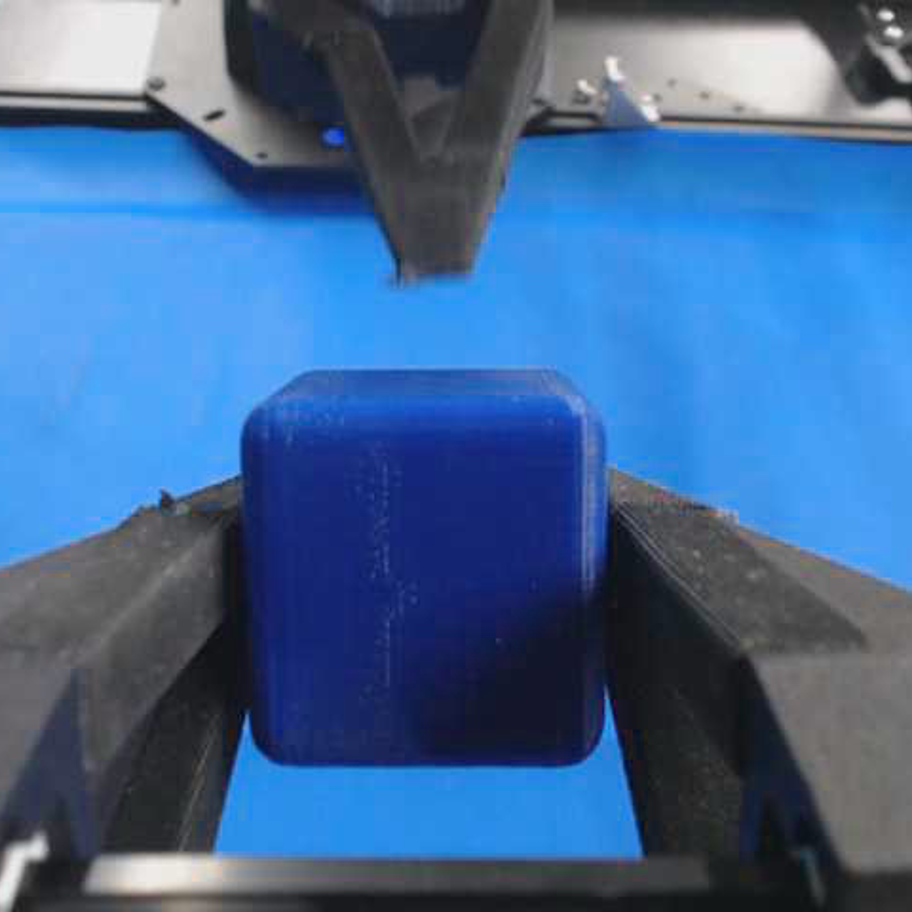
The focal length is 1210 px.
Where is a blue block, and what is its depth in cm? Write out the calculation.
Position in the image: (428, 504)
Edges: (247, 568), (603, 568)
Size in pixels = 603 − 247 = 356 px
Real size ≈ 3.7 cm
Depth = focal length × real size / size in pixels = 1210 × 3.7 / 356 = 12.6 cm
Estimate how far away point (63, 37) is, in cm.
65.4
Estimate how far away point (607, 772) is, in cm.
38.8
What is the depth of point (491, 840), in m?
0.37
